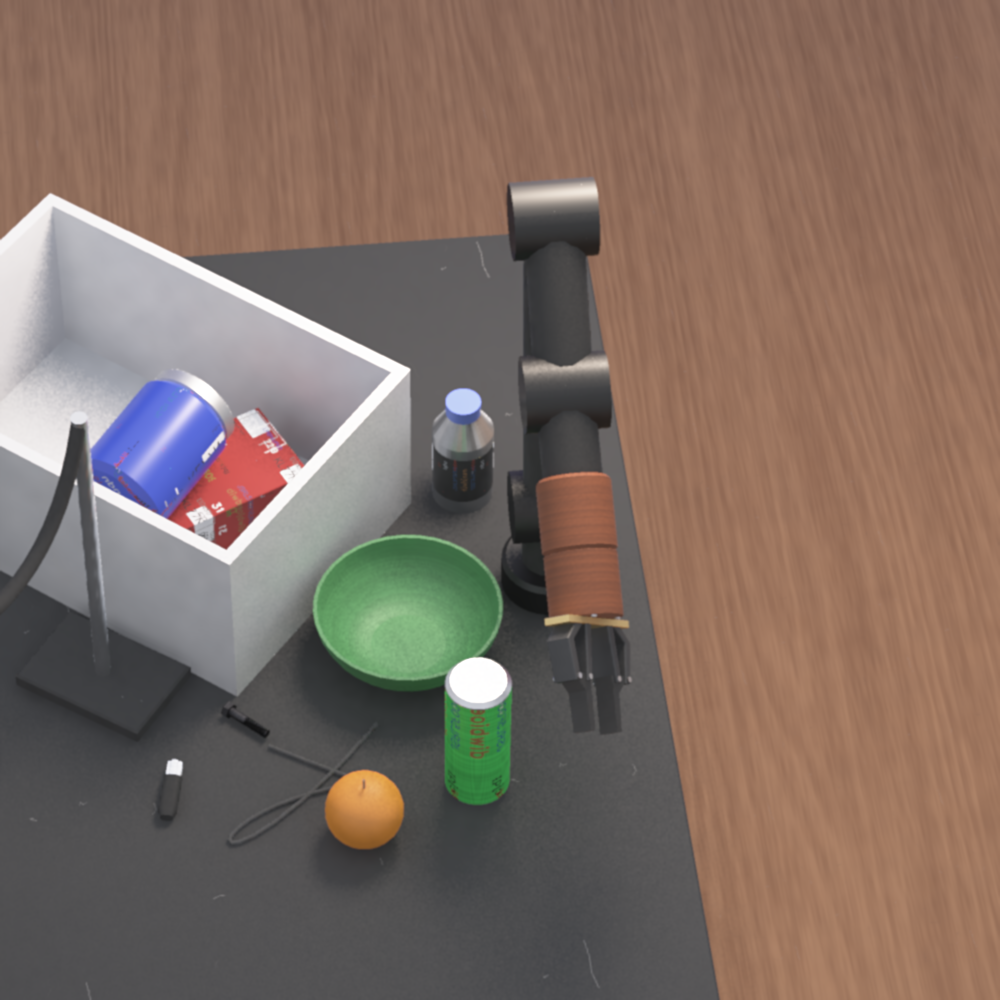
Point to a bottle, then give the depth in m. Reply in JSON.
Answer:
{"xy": [462, 454], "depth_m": 3.465}

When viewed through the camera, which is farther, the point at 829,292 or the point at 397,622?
the point at 829,292

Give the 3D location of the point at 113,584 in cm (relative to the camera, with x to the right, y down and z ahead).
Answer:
(-32.3, 7.1, 338.0)

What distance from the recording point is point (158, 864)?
3268 mm

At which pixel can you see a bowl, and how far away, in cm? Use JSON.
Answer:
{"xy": [407, 611], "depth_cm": 344.2}

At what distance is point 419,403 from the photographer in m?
3.608

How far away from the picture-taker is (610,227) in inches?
186.32

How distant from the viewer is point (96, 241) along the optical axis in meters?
3.524

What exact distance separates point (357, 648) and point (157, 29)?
1.717 metres

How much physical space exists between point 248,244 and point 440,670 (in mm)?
1401

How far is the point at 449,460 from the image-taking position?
3.474 meters

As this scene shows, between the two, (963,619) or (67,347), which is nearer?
(67,347)

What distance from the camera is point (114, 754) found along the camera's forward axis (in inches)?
131.56

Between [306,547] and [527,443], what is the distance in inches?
8.15

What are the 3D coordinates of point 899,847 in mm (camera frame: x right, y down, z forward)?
(409, 356, 4140)

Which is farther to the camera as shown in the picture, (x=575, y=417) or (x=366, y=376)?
(x=366, y=376)

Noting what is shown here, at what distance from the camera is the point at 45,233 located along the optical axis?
3537 mm

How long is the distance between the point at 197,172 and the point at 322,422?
4.375 feet

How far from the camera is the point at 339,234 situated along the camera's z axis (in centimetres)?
471.9
